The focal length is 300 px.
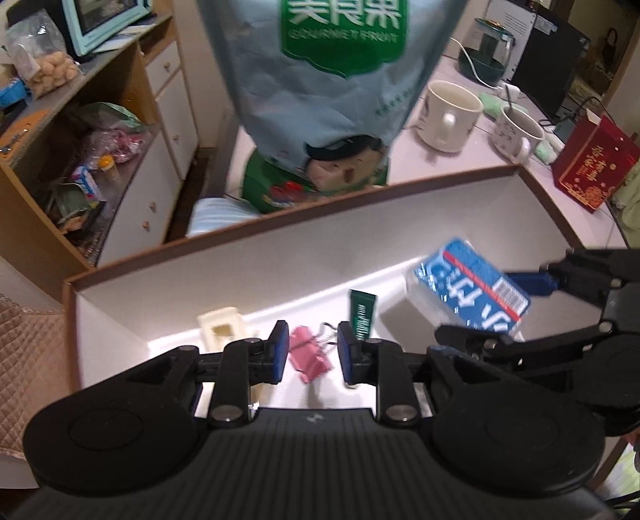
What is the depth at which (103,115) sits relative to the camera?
0.653m

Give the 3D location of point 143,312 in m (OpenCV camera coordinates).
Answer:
(-0.119, 0.040, 0.180)

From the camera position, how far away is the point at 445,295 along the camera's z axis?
0.581 feet

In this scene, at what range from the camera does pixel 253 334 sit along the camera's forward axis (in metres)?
0.233

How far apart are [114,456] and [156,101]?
1.086m

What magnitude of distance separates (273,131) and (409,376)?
0.187 metres

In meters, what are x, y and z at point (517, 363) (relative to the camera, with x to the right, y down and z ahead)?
(0.093, 0.050, 0.107)

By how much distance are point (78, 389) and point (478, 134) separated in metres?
0.590

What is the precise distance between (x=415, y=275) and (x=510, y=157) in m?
0.354

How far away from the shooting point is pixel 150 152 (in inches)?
33.22

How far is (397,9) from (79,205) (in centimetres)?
81.4

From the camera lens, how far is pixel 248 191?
0.948 feet

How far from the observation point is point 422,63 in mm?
187

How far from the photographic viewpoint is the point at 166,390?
6.4 centimetres

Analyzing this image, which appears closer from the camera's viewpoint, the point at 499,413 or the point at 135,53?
the point at 499,413

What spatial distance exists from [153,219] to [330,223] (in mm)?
935

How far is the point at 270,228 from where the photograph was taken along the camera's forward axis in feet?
0.526

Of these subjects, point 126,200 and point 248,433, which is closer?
point 248,433

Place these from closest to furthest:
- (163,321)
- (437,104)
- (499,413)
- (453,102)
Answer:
(499,413) < (163,321) < (437,104) < (453,102)

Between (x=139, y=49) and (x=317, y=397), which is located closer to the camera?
(x=317, y=397)

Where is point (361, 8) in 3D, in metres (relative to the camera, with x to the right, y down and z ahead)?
(0.030, -0.156, 0.139)

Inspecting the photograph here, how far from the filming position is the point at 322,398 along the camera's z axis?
214mm

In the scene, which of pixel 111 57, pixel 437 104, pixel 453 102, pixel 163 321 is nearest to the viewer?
pixel 163 321
